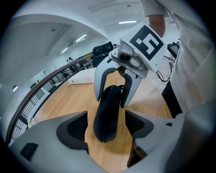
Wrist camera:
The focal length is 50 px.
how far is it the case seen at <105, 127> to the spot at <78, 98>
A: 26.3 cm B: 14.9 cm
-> A
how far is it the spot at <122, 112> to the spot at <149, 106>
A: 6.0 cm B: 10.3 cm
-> B
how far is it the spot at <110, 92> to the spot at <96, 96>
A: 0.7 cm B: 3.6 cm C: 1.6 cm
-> B
